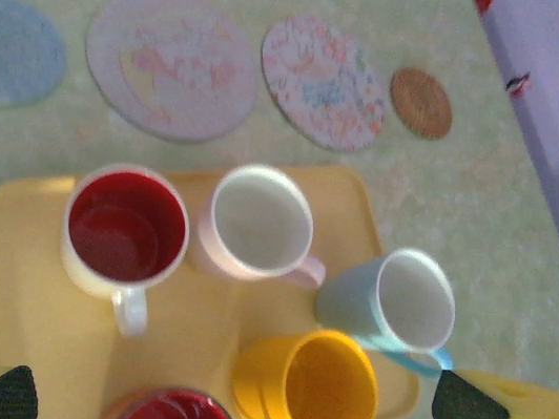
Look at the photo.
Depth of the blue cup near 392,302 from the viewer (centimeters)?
~38.4 centimeters.
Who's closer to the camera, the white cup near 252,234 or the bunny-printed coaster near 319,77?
The white cup.
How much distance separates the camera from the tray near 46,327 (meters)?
~0.314 meters.
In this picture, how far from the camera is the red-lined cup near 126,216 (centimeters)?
~35.3 centimeters.
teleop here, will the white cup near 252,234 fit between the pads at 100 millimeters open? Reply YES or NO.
YES.
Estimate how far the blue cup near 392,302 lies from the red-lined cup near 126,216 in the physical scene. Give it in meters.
~0.255 meters.
